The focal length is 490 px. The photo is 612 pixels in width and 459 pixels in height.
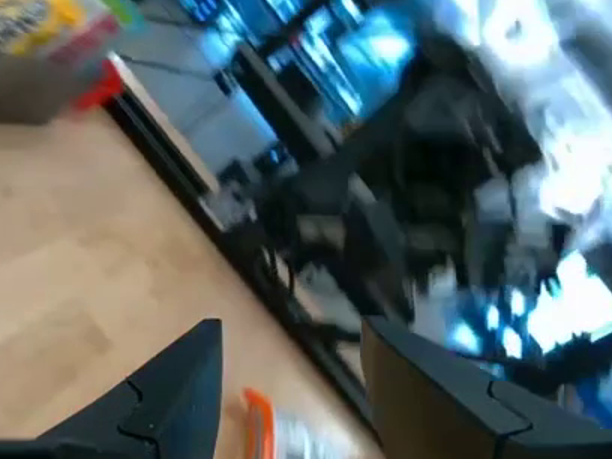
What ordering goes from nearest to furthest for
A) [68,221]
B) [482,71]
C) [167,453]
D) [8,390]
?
1. [167,453]
2. [8,390]
3. [68,221]
4. [482,71]

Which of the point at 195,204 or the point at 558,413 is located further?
the point at 195,204

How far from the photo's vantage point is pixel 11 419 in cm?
24.9

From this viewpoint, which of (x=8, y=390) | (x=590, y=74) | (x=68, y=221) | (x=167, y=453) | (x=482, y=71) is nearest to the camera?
(x=167, y=453)

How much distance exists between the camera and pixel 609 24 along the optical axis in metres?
3.971

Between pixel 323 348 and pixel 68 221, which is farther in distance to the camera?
pixel 323 348

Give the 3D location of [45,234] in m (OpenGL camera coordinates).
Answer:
(-0.209, -0.004, -0.366)

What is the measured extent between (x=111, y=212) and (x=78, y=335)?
0.559 feet

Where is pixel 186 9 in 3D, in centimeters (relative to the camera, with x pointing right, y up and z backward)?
(-117.3, 214.8, -470.2)

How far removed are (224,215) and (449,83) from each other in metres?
0.314

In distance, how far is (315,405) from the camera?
0.589m

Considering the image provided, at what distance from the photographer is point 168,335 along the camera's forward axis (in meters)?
0.425

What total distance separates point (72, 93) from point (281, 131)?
58.0cm

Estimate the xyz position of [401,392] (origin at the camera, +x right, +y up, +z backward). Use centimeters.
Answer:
(1.6, -2.8, -8.6)

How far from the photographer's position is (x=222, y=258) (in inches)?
24.47

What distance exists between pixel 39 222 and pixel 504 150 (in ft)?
1.228

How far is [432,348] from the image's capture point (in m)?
0.089

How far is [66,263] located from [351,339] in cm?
38.6

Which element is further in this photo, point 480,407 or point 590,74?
point 590,74

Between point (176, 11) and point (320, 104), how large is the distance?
169.06 inches

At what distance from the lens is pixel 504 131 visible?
0.405m

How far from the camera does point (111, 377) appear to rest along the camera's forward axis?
33.4 cm

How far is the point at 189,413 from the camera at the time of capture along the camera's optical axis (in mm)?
69
